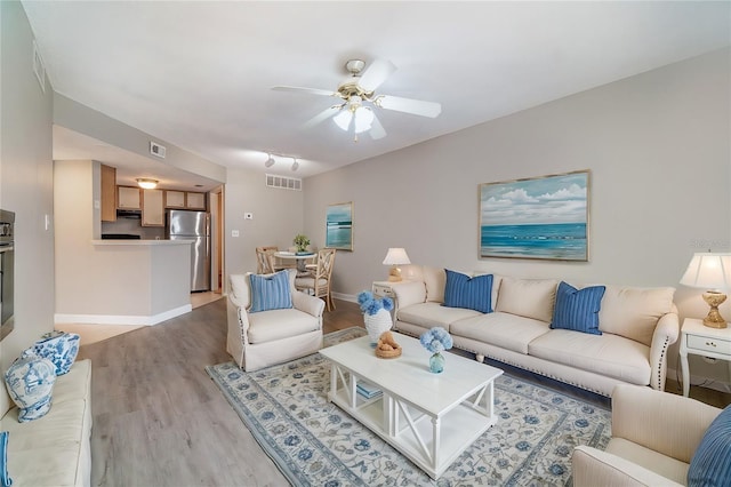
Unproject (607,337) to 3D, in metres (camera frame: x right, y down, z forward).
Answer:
(1.88, 0.73, 2.37)

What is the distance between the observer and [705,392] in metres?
2.32

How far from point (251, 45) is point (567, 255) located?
10.7ft

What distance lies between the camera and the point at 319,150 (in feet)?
15.2

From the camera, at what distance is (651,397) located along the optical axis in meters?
1.26

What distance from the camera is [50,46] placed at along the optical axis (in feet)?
6.95

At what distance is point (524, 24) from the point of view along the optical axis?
1914 mm

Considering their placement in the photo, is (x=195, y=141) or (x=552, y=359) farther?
(x=195, y=141)

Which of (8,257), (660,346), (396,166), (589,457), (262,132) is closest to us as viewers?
(589,457)

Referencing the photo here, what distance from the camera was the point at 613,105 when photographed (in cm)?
270

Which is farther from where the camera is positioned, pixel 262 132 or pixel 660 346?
pixel 262 132

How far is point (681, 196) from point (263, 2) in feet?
11.0

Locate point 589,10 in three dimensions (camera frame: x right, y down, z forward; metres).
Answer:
(1.34, -1.39, 1.81)

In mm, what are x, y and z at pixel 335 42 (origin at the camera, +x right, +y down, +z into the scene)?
(-206, -1367, 2074)

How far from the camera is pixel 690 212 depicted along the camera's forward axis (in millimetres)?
2400

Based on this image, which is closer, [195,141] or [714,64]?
[714,64]

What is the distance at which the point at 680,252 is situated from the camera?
2.46 m

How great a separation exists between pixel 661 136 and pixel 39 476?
13.7ft

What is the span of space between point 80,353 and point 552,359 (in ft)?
14.4

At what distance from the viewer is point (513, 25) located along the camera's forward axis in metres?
1.92

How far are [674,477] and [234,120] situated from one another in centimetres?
411

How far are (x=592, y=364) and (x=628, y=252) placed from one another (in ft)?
3.96

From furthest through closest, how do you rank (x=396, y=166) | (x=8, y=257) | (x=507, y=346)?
(x=396, y=166) → (x=507, y=346) → (x=8, y=257)
